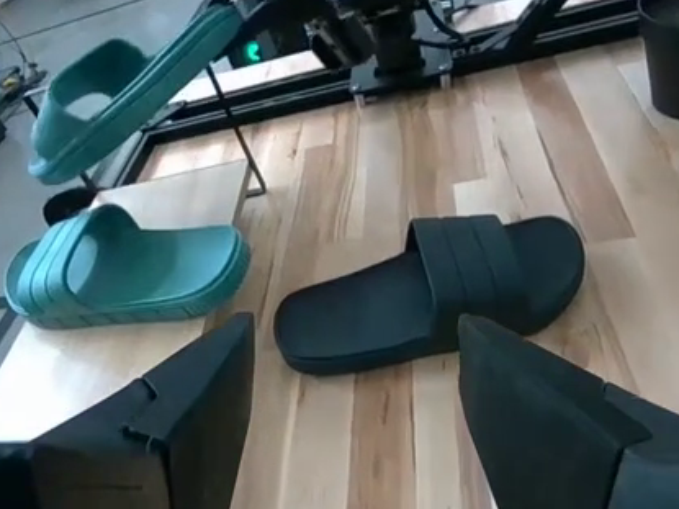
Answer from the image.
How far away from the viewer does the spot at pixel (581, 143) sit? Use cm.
~51.5 centimeters
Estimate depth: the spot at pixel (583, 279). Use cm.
~40.9 centimeters
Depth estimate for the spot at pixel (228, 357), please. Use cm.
~8.2 centimeters
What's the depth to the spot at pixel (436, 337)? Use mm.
~380 millimeters
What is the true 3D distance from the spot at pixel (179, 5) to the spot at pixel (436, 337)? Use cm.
~474.5 centimeters
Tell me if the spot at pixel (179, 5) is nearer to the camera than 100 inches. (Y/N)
N
